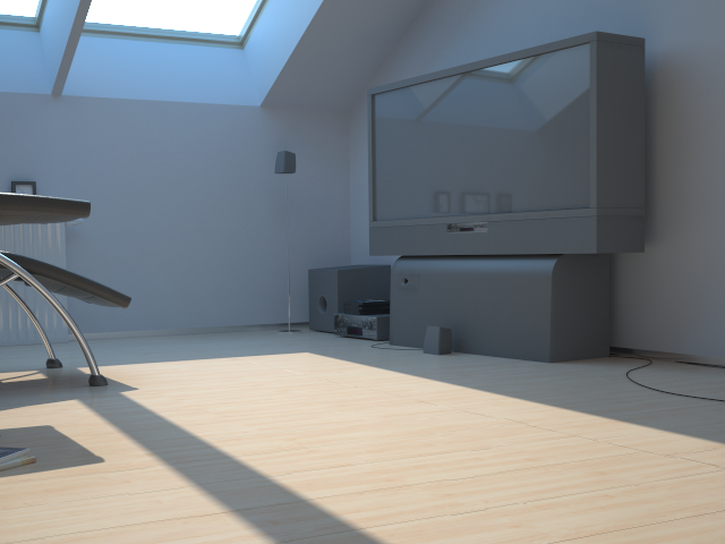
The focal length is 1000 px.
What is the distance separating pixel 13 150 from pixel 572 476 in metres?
4.60

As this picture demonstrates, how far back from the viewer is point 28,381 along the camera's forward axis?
4.13m

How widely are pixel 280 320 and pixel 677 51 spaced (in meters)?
3.27

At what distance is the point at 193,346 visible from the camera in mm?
5653

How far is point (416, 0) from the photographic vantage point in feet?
20.3

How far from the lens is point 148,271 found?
636 centimetres

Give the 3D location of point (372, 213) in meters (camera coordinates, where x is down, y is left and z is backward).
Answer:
(-0.33, -0.05, -5.77)

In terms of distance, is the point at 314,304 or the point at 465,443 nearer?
the point at 465,443

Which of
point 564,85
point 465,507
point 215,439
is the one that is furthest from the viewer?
point 564,85

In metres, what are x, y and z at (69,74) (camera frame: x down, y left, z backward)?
(-1.22, 1.81, -6.18)

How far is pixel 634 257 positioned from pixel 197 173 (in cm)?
297

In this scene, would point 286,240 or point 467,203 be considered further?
point 286,240

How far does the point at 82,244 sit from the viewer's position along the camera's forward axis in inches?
242

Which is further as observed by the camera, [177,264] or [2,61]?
[177,264]

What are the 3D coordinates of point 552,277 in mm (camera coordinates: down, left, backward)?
(25, -856, -4601)

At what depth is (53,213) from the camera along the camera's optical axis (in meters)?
3.01

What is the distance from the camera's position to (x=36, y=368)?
4.59m

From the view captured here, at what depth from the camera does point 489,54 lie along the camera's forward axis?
5.71 metres

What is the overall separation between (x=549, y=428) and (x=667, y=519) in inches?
38.8

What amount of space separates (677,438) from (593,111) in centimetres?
202

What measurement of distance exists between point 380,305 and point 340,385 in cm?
216

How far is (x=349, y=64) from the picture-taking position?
658 centimetres

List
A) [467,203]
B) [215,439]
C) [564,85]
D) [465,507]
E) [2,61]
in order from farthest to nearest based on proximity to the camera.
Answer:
[2,61] → [467,203] → [564,85] → [215,439] → [465,507]
